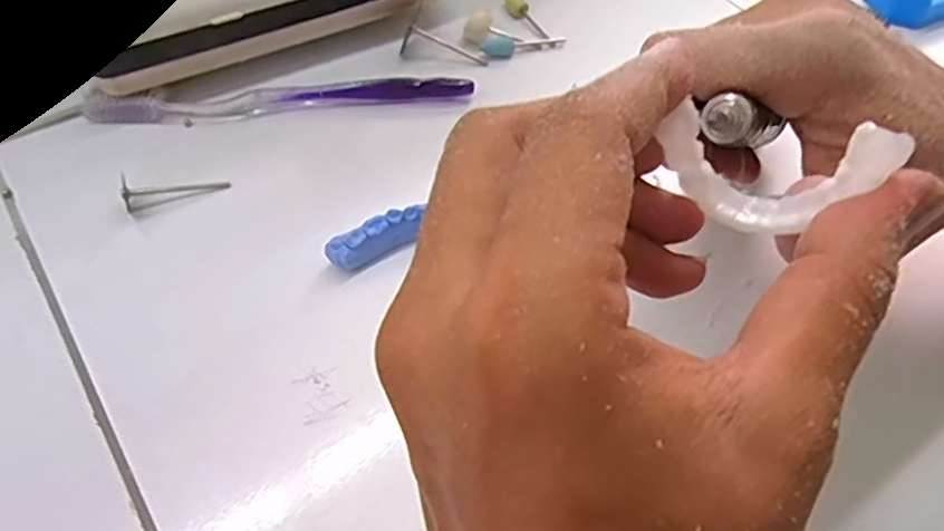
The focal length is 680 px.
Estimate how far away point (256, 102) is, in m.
0.33
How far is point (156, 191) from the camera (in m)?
0.30
